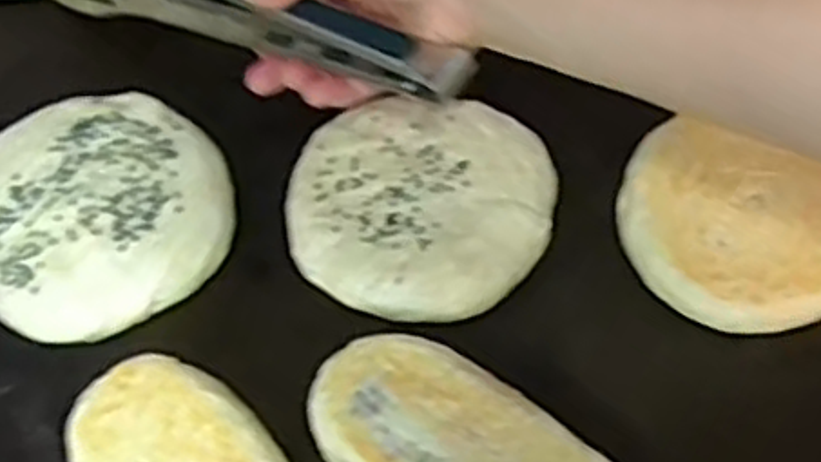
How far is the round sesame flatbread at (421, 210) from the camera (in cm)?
48.5
